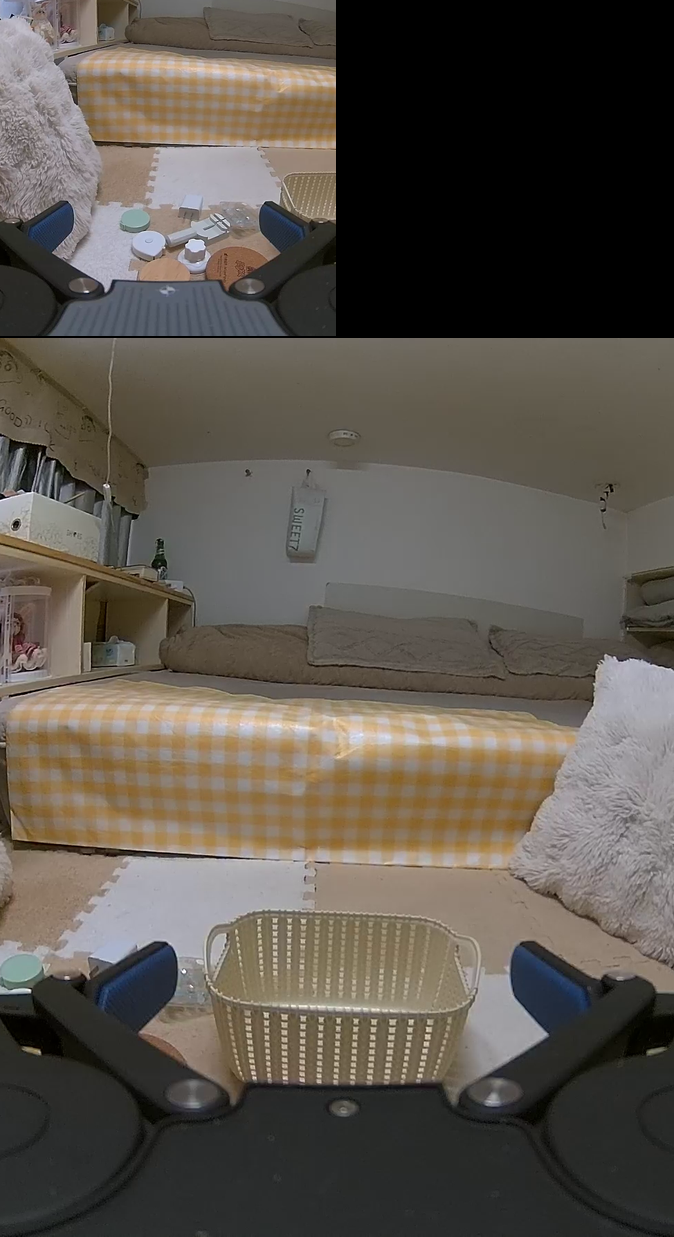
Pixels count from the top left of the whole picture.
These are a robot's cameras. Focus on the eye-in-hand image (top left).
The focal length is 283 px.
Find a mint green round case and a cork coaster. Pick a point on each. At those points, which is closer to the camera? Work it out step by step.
Mint green round case: at (134, 220), depth: about 46.4 cm
Cork coaster: at (237, 268), depth: about 35.4 cm
Compare the depths: 35.4 < 46.4
Closer: cork coaster
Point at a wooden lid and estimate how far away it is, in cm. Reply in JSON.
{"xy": [163, 269], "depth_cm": 35.5}
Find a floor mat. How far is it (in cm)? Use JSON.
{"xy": [213, 172], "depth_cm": 65.0}
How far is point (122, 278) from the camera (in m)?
0.356
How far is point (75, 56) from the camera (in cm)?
80.6
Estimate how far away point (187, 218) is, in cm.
48.8
